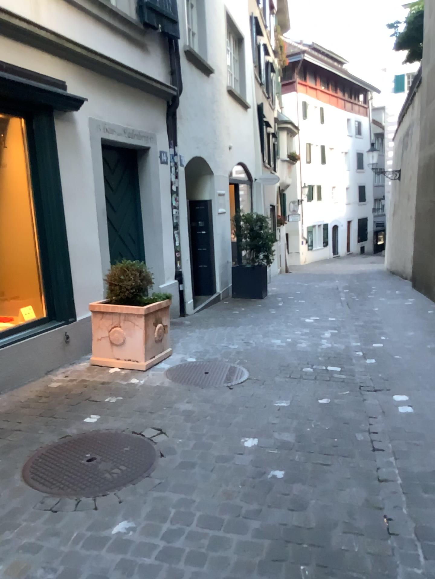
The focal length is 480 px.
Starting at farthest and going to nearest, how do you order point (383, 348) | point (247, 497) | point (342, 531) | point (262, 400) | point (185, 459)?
point (383, 348), point (262, 400), point (185, 459), point (247, 497), point (342, 531)

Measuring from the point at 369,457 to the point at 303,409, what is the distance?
2.35 feet

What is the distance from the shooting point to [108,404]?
336cm

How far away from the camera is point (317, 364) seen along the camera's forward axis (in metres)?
4.32

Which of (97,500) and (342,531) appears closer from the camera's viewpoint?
(342,531)

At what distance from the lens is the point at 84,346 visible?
448cm

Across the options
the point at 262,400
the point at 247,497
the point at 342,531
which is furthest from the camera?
the point at 262,400

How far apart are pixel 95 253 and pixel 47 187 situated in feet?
2.99

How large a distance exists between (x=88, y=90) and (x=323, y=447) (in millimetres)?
3786

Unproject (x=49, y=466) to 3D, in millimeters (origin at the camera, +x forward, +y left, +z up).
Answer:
(2518, 876, -962)

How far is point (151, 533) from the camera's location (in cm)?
193

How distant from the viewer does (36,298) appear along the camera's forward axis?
4648 millimetres

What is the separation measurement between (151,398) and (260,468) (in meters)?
1.28

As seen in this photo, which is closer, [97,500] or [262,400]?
[97,500]

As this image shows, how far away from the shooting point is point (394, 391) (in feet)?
11.7

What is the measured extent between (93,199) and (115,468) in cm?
297

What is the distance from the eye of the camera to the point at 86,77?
4.50m

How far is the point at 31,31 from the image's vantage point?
3.80m

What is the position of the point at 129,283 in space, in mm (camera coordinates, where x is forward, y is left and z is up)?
(4203, 766, 4)

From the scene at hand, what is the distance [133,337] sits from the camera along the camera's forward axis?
4.12m

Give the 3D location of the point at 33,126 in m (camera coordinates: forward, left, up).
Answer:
(3.98, 1.52, 1.30)

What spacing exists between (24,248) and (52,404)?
1.77 m

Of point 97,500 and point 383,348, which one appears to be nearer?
point 97,500
